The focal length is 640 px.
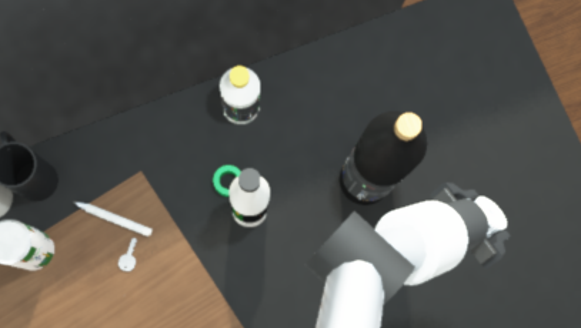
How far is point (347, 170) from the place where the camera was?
1012 mm

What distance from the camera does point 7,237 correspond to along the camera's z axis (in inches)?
36.36

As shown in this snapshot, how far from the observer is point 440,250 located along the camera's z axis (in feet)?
1.85

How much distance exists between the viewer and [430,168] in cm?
111.8

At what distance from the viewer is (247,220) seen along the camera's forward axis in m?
1.01

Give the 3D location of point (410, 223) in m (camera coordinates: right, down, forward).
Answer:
(0.107, 0.054, 0.577)

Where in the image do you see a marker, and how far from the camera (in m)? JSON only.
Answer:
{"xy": [114, 218], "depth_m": 1.048}

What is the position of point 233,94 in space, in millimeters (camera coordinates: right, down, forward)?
(-89, -106, 1010)

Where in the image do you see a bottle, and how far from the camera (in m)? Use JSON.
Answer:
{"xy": [249, 198], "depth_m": 0.906}

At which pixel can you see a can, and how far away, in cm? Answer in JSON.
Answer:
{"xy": [19, 246], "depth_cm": 92.2}

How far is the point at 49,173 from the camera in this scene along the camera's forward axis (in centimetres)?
102.5

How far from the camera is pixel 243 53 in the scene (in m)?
1.58

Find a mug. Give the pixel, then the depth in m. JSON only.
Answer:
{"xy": [19, 167], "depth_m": 1.060}

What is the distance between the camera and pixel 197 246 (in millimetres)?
1060
